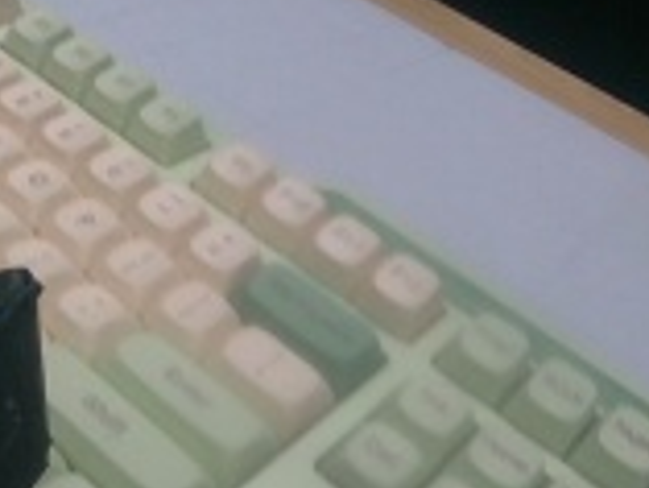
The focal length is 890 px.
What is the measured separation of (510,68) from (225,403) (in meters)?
0.346

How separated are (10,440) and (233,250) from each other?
136mm

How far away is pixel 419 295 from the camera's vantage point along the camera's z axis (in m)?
0.220

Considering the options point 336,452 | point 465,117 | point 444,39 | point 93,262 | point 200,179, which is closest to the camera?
point 336,452

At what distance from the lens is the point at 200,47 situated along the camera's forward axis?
0.377 metres

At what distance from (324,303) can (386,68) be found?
22.2cm

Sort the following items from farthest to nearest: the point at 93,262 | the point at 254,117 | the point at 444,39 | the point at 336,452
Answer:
the point at 444,39, the point at 254,117, the point at 93,262, the point at 336,452

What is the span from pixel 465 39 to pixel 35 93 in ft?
0.989

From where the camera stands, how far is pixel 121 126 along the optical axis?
0.255 metres

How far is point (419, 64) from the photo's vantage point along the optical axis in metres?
0.423

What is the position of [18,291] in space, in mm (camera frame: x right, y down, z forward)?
(-31, 5, 90)

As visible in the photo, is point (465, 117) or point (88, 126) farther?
point (465, 117)

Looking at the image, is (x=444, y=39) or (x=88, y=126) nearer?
(x=88, y=126)

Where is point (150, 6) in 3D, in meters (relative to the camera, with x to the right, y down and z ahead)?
(-0.077, -0.104, 0.396)

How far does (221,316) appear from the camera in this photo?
0.203 meters

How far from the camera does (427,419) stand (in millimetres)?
193

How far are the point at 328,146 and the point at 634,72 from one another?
4.890ft

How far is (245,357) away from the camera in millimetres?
196

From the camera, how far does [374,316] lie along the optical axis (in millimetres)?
222

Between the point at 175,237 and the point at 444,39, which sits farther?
the point at 444,39

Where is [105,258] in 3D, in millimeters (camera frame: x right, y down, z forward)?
(-52, 4, 210)

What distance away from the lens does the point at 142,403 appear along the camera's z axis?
183mm

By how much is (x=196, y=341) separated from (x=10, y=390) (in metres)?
0.113
